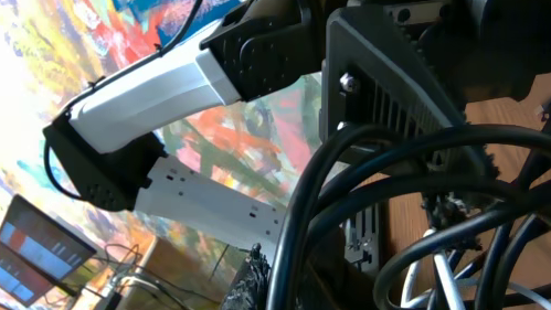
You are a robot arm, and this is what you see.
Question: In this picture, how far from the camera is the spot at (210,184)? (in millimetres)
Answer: Roughly 422 millimetres from the viewpoint.

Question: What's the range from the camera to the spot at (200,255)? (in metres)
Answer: It's about 1.585 metres away.

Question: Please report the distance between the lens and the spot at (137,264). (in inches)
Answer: I'd say 61.8 inches.

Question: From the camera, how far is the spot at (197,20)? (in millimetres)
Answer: I'd say 882 millimetres.

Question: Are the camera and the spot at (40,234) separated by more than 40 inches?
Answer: Yes.

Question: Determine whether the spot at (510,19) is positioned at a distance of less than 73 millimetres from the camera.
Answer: No.

